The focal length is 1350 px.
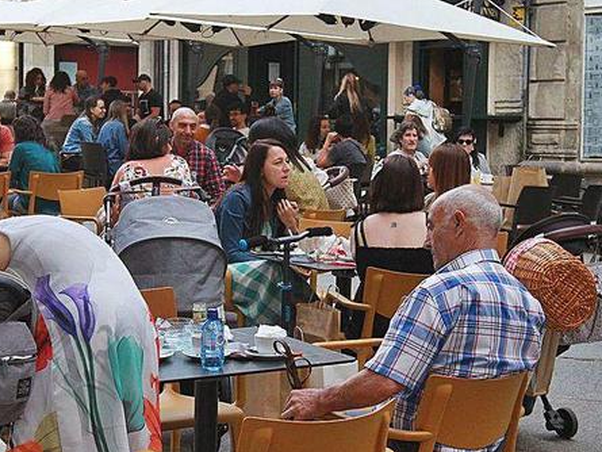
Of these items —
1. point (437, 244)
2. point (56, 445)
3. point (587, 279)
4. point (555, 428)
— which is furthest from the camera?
point (555, 428)

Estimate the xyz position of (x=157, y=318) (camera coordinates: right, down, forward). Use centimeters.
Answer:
(-63, 41, 594)

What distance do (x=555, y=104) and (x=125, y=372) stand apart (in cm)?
1602

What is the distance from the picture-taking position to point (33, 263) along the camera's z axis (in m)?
4.14

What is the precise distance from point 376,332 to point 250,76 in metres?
19.0

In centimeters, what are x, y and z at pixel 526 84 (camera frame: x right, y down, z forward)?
(331, -207, 1988)

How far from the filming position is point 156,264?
6.99 m

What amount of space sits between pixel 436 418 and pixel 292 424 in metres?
0.94

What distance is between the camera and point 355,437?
12.8 ft

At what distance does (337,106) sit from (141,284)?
9.80 meters

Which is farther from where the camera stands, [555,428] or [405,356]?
[555,428]

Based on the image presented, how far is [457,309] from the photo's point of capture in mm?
4731

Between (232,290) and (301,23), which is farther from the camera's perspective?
(301,23)

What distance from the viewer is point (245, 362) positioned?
5.04 metres

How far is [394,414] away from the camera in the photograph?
4.83 m

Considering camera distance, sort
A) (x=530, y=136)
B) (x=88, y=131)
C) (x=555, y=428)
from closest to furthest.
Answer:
(x=555, y=428) → (x=88, y=131) → (x=530, y=136)

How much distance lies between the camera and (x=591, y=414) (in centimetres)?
768

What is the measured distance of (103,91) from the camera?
20.0 m

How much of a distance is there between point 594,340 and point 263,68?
19.7 m

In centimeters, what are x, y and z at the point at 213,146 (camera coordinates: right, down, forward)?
(-102, -91, 1557)

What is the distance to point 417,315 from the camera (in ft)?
15.5

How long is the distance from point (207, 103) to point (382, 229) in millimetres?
12427

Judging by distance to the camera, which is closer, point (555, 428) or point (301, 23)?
point (555, 428)
